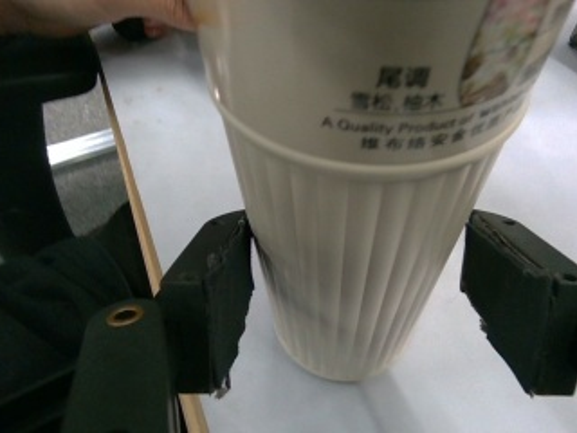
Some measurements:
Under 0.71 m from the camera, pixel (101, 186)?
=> no
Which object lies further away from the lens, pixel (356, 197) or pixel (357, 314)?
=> pixel (357, 314)
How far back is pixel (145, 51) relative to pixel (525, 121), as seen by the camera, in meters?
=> roughly 0.076 m
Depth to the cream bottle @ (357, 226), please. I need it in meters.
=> roughly 0.064 m
